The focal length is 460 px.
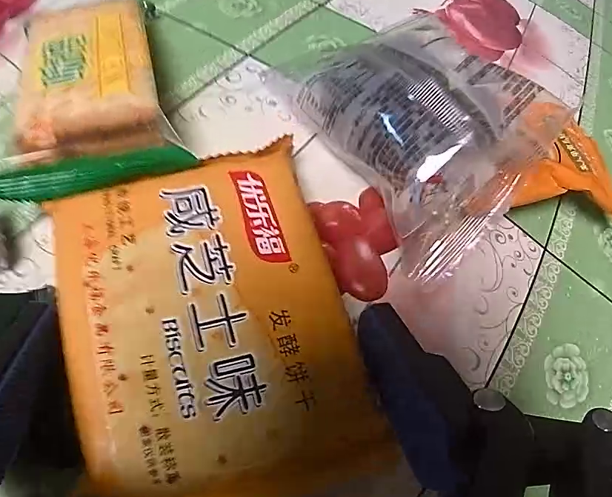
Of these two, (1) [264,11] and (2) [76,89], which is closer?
(2) [76,89]

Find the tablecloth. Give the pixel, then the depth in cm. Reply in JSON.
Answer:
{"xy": [566, 269], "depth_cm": 15.4}

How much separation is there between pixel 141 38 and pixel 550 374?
183 mm

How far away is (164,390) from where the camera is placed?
0.092 metres

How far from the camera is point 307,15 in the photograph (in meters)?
0.197

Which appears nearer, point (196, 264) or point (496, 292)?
point (196, 264)

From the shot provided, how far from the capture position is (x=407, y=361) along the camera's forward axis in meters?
0.091

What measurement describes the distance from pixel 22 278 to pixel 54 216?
0.028m

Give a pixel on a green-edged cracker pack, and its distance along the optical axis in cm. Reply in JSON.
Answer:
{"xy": [84, 77], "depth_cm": 12.5}

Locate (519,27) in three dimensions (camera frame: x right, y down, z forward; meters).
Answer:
(0.135, -0.123, 0.230)

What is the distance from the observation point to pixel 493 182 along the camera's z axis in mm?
118

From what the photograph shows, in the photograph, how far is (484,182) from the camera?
11.6cm

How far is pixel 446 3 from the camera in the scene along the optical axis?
22.6 centimetres

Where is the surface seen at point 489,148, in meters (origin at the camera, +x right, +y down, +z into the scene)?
(0.050, -0.024, 0.113)

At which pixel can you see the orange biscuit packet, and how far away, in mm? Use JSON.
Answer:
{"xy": [203, 336], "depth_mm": 99}

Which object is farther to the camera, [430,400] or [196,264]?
[196,264]

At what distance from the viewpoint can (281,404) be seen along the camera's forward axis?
0.317 ft

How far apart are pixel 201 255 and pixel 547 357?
11.7cm

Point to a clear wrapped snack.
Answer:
(425, 129)

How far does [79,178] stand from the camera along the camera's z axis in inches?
4.41

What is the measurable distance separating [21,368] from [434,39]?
0.148 meters
